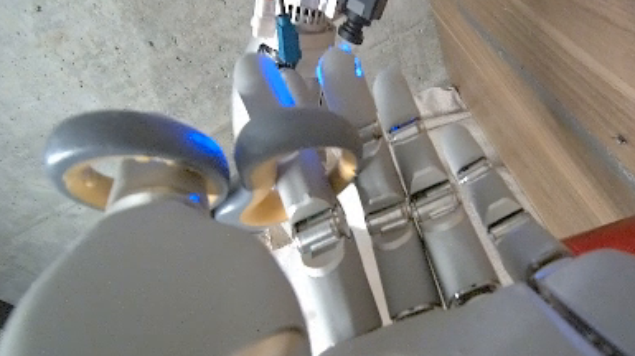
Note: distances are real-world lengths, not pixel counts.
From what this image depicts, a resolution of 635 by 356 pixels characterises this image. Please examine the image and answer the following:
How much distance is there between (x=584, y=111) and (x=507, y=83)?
0.204 metres

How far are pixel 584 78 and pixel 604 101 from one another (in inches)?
1.16

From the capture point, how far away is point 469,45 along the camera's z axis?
655 mm

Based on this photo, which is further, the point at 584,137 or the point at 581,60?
the point at 584,137

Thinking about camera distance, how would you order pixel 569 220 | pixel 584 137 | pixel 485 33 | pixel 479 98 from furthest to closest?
pixel 479 98, pixel 485 33, pixel 569 220, pixel 584 137

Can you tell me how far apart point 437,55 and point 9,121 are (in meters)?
1.008

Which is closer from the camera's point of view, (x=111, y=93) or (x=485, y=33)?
(x=485, y=33)

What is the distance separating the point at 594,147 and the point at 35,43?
3.300ft

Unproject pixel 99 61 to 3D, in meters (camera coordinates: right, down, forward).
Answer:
(-0.454, -0.221, 0.883)

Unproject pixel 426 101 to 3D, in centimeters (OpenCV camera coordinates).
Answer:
(27.9, -17.5, 91.9)

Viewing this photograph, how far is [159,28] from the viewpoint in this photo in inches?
33.36

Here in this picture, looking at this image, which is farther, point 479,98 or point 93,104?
point 93,104

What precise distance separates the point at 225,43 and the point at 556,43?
0.691m

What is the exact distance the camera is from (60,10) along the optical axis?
0.823 metres

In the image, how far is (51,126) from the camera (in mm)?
962

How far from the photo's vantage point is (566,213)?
0.466 metres

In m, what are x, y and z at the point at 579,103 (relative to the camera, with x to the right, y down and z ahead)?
(0.260, -0.068, 0.341)

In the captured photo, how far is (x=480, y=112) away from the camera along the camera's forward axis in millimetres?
748

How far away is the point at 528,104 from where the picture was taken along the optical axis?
47.3 cm

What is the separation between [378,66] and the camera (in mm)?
925

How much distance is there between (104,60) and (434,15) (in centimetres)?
72.3

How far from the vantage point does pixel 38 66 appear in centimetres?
88.4

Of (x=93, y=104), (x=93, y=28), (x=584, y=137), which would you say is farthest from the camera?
(x=93, y=104)
